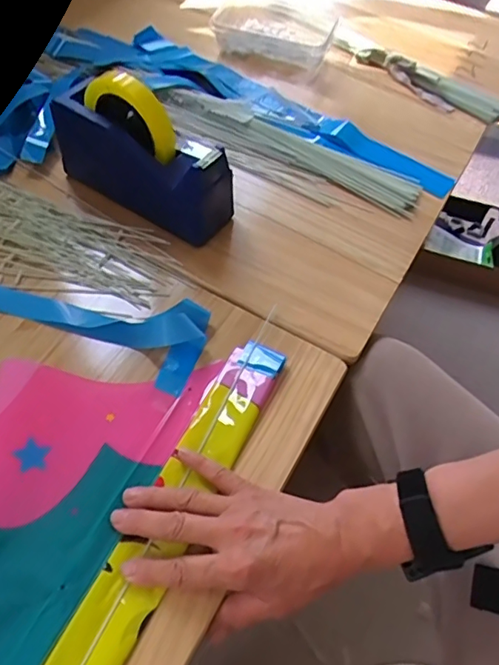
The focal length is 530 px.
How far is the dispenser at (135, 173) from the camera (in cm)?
57.8
